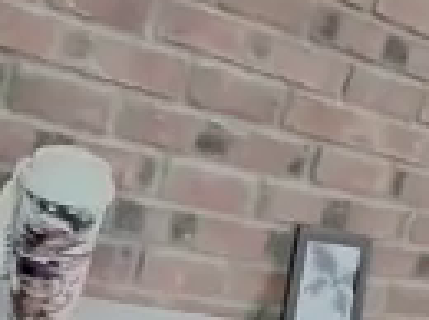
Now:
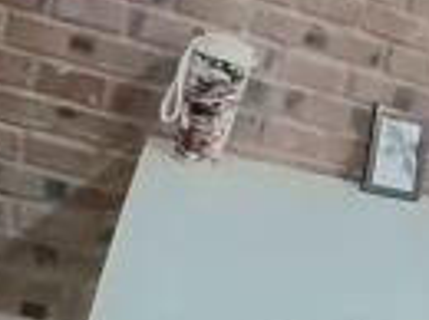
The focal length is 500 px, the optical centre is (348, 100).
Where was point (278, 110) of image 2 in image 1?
[162, 239]
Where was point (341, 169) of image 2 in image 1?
[251, 309]
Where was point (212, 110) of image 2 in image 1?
[49, 270]
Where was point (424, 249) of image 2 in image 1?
out of view
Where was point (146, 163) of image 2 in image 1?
out of view
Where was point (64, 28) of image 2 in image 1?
out of view
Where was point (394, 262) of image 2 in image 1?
out of view
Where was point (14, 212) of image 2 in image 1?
out of view
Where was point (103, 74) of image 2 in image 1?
out of view
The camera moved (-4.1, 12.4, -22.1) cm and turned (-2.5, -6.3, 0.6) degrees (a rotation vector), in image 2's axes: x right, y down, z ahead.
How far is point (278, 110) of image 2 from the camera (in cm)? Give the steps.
Match in image 1: (162, 239)
Lens distortion: too large to triangulate
Depth: about 80.5 cm
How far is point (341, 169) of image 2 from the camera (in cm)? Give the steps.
Match in image 1: (251, 309)
Lens distortion: too large to triangulate
Depth: about 86.1 cm
